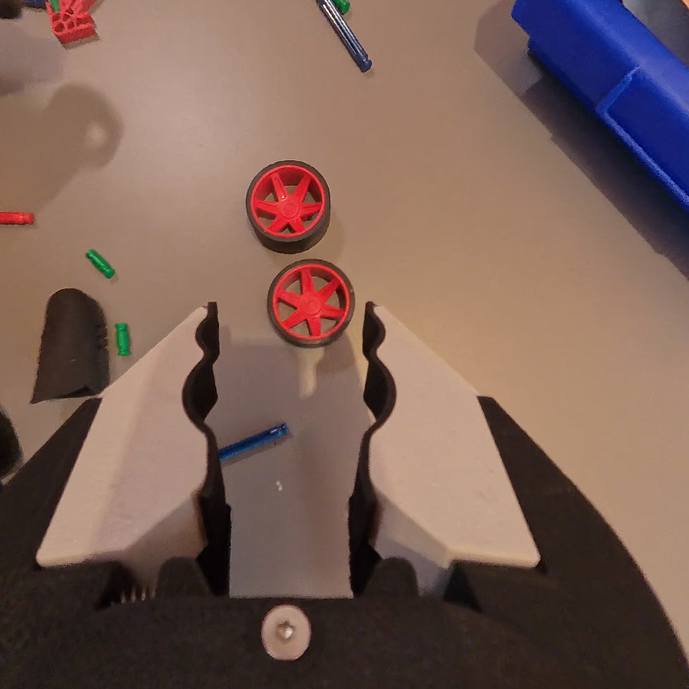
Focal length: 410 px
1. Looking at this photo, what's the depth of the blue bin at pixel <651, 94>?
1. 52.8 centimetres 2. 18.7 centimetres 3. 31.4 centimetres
2.
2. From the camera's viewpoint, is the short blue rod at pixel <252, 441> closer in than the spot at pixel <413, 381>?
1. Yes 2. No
2.
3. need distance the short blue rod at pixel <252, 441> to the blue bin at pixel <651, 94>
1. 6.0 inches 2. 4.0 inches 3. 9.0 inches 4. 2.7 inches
3.
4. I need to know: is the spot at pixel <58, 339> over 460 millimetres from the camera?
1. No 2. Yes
1.
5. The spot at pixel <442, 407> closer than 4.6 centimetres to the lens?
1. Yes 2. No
2.
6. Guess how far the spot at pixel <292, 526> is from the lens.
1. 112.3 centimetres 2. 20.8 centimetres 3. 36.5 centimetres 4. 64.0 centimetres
2.
